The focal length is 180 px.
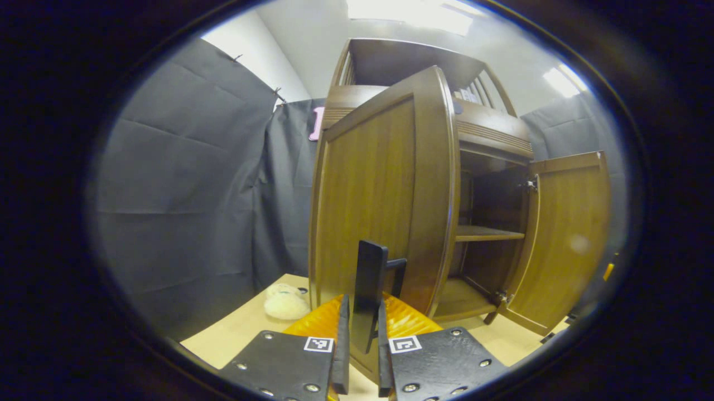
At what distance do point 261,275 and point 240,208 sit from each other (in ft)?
1.513

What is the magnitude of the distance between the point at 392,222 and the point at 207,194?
0.818 meters

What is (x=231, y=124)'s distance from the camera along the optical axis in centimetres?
66.6

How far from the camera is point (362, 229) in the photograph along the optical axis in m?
0.196

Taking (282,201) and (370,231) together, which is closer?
(370,231)

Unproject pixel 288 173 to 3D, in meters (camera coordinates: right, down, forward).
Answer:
(-0.368, -0.180, 0.900)

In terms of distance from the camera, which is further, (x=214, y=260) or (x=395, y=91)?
(x=214, y=260)

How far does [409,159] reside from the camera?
0.505 feet

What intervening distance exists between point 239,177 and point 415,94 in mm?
914

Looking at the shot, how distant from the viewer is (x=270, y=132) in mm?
886

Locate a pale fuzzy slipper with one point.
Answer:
(285,303)

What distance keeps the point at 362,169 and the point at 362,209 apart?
0.053m

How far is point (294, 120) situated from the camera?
921mm

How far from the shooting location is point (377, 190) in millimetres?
184

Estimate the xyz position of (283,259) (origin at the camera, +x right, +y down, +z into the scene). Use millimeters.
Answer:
(-399, 352, 877)

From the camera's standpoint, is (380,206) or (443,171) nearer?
(443,171)

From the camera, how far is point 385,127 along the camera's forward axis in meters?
0.178

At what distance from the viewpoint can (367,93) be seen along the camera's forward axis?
26.7 cm
